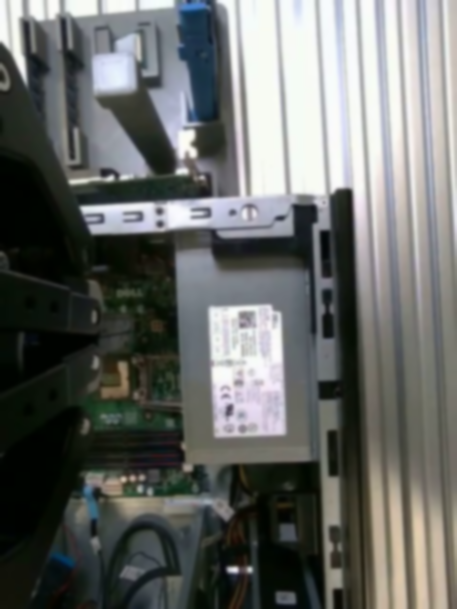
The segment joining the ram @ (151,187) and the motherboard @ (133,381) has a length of 18.4 centimetres.
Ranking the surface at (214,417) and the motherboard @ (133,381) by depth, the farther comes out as the motherboard @ (133,381).
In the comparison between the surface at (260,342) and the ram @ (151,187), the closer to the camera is the surface at (260,342).
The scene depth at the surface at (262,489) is 37.1 centimetres.
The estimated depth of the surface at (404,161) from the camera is 36.9 centimetres.
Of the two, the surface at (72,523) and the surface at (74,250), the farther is the surface at (72,523).
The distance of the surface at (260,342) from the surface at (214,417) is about 5.3 centimetres.
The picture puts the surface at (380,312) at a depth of 37.0 centimetres.
